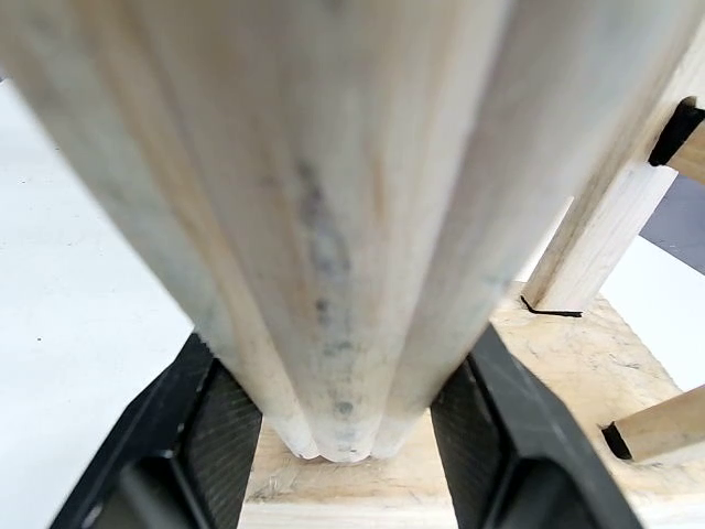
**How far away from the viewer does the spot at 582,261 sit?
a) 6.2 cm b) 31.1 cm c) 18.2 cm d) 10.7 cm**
c

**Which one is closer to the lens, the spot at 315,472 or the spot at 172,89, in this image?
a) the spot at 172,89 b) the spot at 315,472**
a

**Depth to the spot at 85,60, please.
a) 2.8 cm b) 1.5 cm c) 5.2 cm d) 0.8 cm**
a

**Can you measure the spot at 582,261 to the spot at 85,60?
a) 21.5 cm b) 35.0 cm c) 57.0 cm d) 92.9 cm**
a

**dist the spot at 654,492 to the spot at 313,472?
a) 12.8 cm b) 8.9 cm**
a

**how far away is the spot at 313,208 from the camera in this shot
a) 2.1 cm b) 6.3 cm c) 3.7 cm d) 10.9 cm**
c

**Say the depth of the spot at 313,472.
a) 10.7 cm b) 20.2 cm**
a

